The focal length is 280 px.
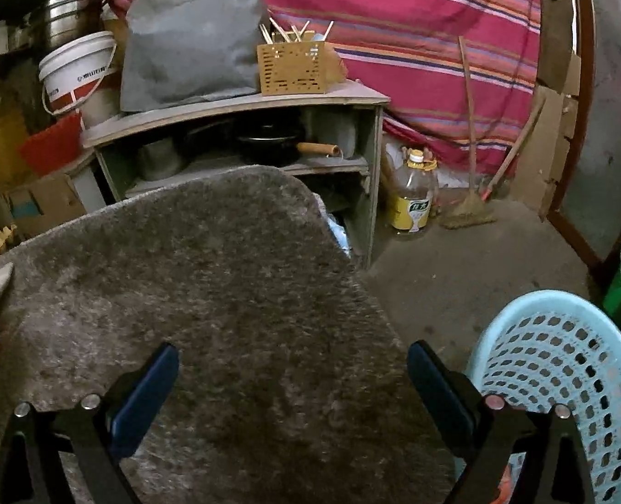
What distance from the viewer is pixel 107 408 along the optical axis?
57mm

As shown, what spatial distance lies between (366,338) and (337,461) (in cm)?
8.4

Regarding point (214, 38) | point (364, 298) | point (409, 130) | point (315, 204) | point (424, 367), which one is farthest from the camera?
point (409, 130)

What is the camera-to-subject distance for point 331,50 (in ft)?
2.01

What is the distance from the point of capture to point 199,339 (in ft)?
0.60

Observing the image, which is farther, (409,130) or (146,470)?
(409,130)

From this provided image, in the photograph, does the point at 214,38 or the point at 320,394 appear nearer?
the point at 320,394

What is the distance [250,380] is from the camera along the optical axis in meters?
0.16

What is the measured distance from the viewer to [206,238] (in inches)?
10.49

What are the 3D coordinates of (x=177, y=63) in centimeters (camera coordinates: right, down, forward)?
(-32.7, -48.6, 54.3)

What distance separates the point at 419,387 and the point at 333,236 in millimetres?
206

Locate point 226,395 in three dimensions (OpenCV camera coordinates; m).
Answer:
(-0.050, 0.088, 0.151)

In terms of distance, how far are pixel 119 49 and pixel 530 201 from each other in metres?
2.02

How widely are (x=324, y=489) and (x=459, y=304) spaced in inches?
33.67

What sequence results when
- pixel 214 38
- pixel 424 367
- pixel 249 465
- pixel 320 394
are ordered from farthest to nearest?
pixel 214 38, pixel 320 394, pixel 249 465, pixel 424 367

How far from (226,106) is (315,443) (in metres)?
0.64

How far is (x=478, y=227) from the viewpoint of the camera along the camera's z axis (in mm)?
1103

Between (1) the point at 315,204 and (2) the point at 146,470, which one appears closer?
(2) the point at 146,470

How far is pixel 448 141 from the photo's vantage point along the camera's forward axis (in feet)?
3.52

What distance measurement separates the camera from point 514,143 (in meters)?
1.08

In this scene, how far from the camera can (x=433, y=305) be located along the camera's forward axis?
0.82m

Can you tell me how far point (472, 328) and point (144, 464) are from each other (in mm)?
877

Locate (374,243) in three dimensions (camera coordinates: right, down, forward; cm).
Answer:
(23.5, -3.4, 103.0)
